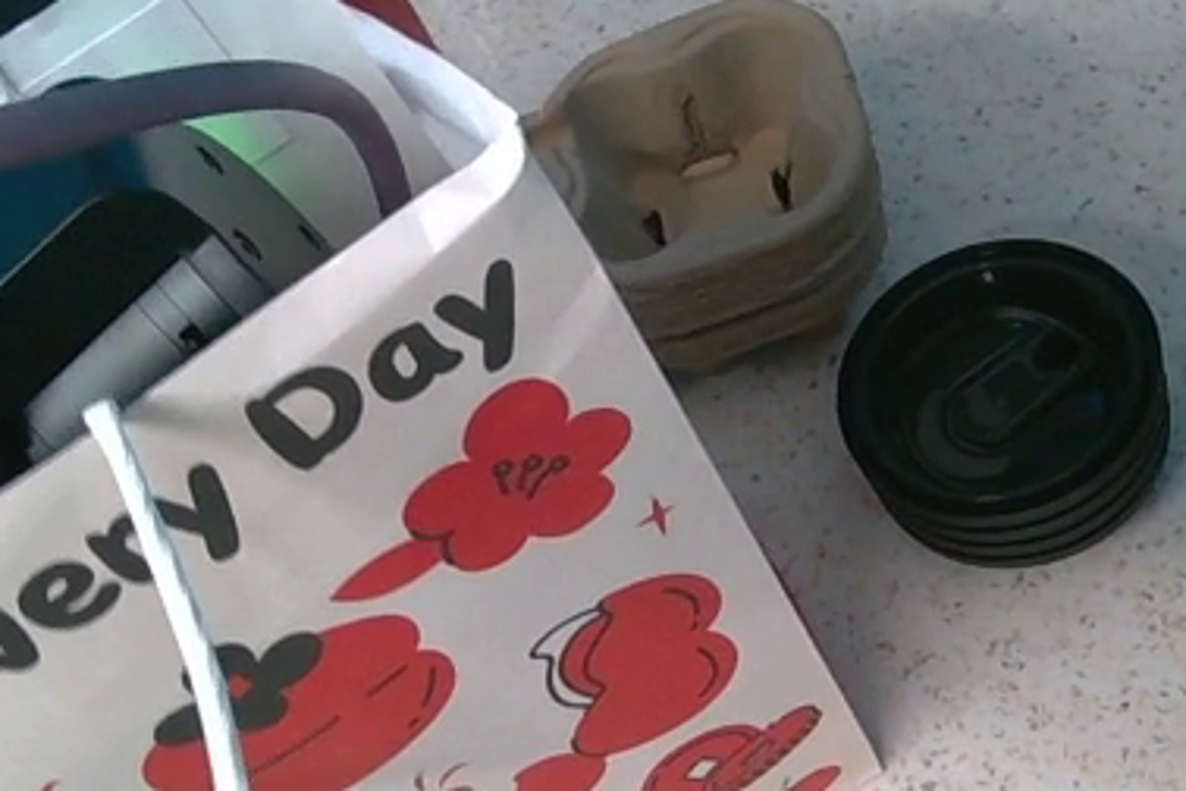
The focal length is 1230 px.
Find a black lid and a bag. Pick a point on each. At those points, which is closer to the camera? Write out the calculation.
Black lid: at (1002, 381), depth ≈ 36.6 cm
Bag: at (534, 695), depth ≈ 24.1 cm
Depths: 24.1 < 36.6
Answer: bag
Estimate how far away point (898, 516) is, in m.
0.370
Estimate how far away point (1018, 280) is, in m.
0.364
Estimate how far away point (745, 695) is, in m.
0.282
